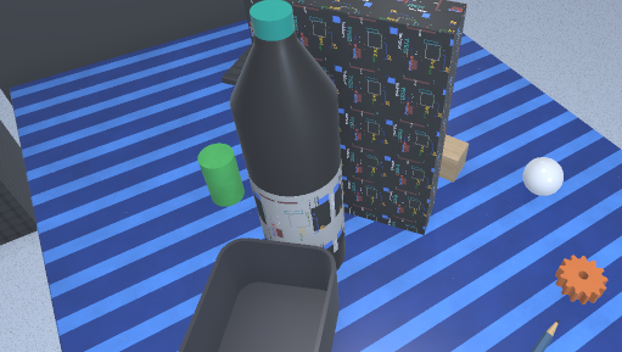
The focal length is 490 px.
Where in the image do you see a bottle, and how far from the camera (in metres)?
(290, 134), 0.381 metres

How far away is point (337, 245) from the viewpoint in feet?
1.73

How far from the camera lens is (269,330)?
519 mm

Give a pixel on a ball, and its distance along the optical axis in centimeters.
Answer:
[543,176], 56.9 centimeters

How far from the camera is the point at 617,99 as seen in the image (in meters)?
2.02

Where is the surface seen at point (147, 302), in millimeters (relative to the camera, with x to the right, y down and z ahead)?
(-172, 135, 558)

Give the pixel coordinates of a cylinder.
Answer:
[222, 174]

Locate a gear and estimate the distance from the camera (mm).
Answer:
[581,279], 501 mm

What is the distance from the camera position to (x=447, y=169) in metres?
0.62

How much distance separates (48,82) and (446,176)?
648 millimetres

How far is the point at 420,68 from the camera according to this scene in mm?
409

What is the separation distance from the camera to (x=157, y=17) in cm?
86.0

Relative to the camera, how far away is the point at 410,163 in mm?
499

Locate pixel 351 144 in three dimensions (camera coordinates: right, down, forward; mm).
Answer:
(44, -34, 516)

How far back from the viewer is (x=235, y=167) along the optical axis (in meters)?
0.61

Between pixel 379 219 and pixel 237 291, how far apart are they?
0.18m

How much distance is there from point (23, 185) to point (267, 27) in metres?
1.78

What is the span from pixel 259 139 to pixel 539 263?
36.2 centimetres
